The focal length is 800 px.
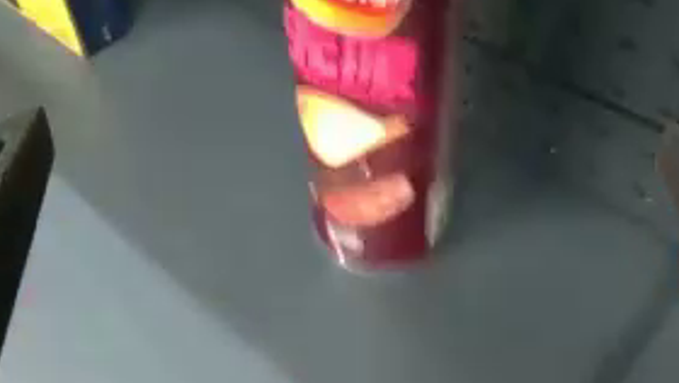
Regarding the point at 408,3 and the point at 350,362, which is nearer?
the point at 408,3

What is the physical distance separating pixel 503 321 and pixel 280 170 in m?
0.14

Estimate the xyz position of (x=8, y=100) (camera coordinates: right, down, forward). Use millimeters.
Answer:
(-207, -57, 487)

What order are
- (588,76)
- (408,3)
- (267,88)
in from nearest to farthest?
(408,3) → (588,76) → (267,88)

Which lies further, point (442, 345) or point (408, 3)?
point (442, 345)

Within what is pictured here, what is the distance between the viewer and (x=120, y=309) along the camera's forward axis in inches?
15.30

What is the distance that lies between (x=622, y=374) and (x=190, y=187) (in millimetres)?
235

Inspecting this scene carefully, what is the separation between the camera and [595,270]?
15.42 inches

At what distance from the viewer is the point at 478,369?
14.22 inches

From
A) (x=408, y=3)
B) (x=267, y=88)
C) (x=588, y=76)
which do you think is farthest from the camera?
(x=267, y=88)

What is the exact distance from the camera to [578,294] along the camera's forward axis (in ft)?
1.26

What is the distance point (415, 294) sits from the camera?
0.39m

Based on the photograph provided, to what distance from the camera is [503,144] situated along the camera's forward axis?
0.43 m

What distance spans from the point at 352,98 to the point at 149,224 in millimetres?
162

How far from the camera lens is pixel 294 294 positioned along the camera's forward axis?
0.39 m

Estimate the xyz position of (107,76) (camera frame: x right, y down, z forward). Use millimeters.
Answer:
(-147, -74, 497)

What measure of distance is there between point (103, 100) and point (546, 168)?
26.6cm

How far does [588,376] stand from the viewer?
357 mm

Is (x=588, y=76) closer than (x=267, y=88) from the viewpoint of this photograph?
Yes

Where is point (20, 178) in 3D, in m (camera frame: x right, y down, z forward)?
(-0.044, -0.002, 0.108)

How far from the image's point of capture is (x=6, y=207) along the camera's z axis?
0.10 meters

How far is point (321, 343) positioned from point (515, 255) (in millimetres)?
106

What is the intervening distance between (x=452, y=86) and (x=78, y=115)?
258 mm
